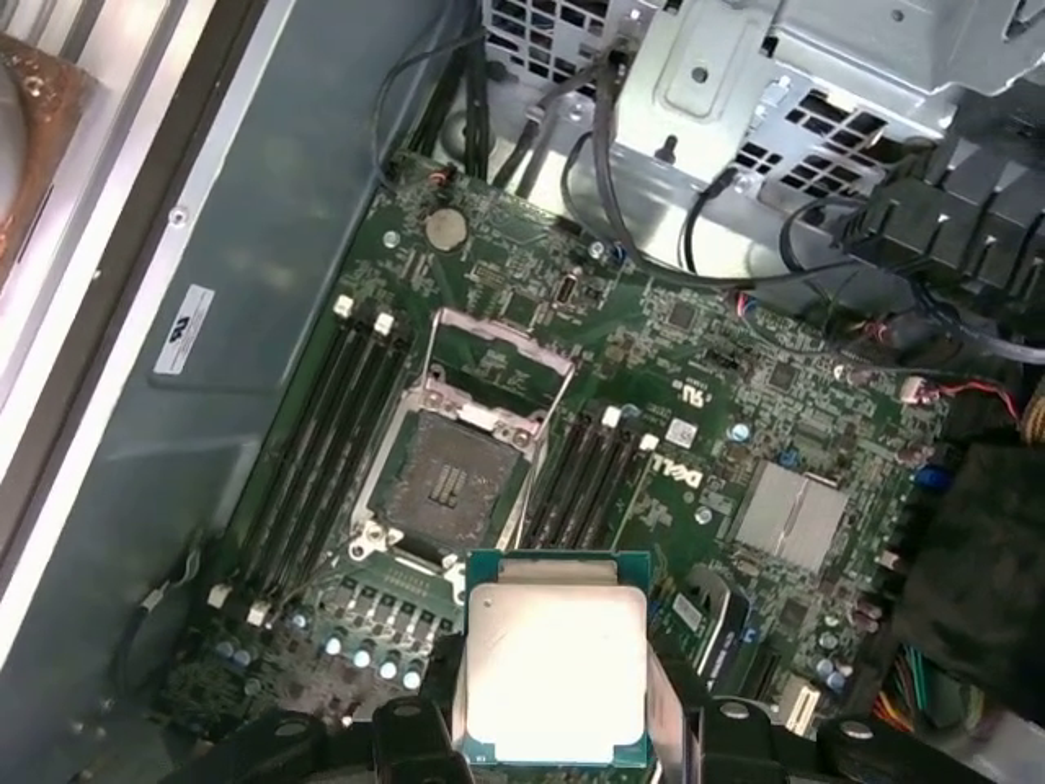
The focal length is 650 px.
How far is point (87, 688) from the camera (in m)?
0.243
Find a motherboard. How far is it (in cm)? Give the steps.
Position in the image: (502, 391)
Edges: (272, 430), (851, 675)
Size in pixels = sqrt((851 - 272)^2 + (675 - 430)^2) = 629 px
True size ≈ 30.6 cm
Depth = focal length * true size / size in pixels = 650 * 30.6 / 629 = 31.6 cm
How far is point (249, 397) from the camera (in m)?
0.280
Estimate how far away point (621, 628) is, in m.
0.150
